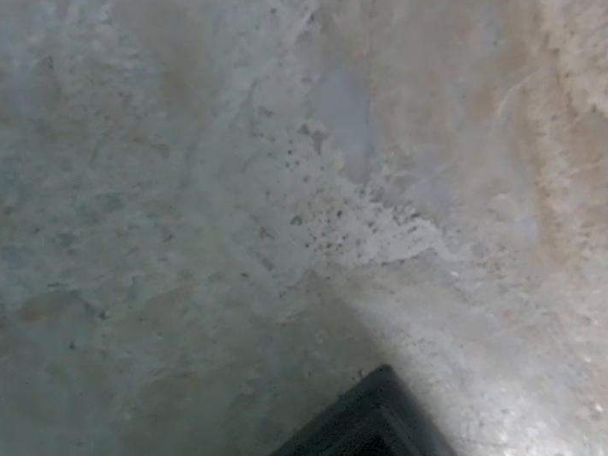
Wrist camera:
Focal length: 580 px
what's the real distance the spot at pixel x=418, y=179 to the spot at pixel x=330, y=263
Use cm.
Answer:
2.3
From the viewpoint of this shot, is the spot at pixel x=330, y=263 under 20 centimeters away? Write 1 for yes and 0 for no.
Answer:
1
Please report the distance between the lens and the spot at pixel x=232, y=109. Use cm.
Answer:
11.1
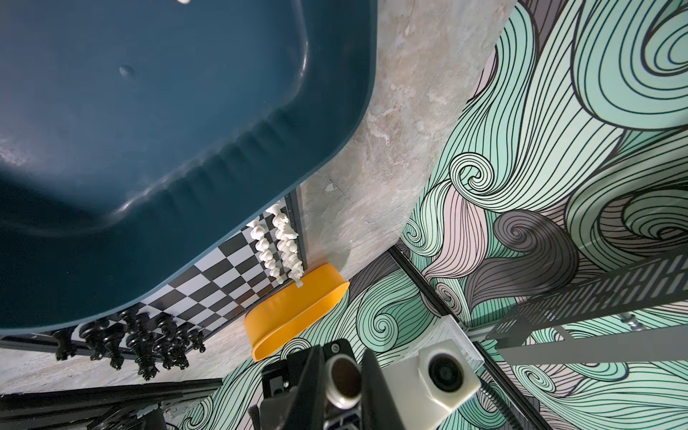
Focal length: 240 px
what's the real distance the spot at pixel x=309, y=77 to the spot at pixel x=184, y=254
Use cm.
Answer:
15.9
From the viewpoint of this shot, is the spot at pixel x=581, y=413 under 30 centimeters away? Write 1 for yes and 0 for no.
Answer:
0
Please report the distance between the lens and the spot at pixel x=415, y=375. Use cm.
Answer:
16.8
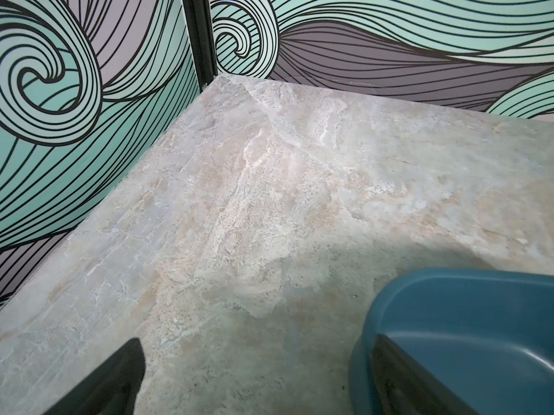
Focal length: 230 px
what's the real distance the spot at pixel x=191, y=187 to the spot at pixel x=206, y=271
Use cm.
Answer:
9.7
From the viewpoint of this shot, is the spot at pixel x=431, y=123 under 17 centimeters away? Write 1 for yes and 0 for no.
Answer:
0
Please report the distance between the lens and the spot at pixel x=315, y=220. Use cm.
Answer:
22.7
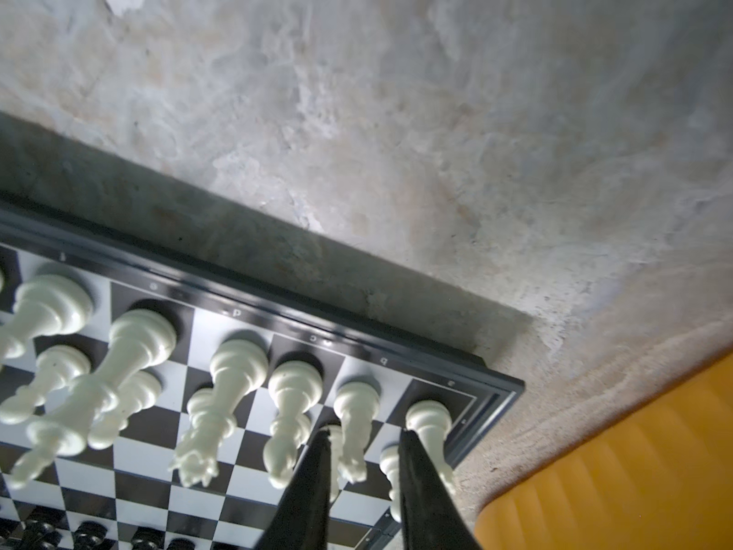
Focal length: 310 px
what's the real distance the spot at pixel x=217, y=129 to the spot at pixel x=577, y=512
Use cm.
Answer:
21.6
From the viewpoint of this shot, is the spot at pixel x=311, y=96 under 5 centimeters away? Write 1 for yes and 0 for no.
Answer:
0
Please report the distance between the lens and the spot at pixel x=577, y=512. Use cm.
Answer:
14.9
